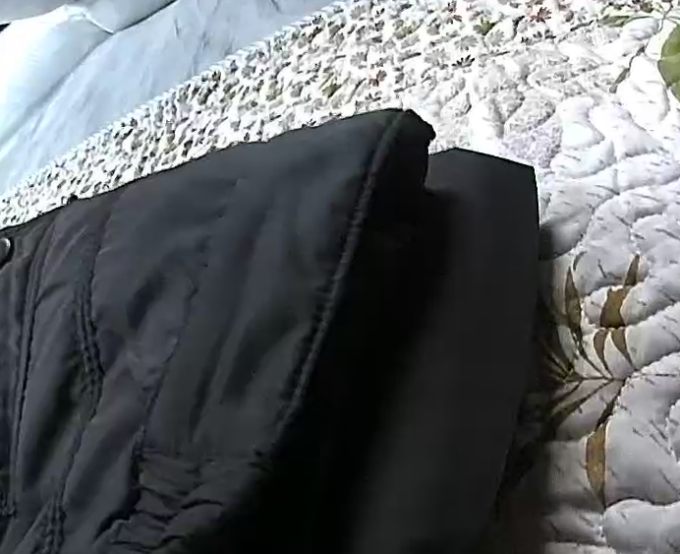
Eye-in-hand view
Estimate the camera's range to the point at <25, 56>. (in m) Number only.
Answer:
0.974
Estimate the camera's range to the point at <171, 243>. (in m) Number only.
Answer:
0.165
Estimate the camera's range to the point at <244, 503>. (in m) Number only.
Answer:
0.105
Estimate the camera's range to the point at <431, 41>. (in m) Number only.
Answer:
0.337
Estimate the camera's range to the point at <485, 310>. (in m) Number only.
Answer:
0.141
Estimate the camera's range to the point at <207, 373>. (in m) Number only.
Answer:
0.130
